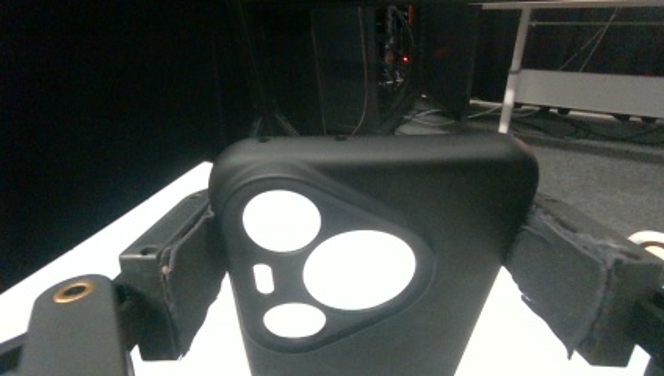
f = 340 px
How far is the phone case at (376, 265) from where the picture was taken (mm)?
84 mm from the camera.
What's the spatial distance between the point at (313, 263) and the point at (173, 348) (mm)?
About 35 mm.
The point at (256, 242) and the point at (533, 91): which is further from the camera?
The point at (533, 91) lies farther out.
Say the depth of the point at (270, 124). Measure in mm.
I'd say 1624 mm.
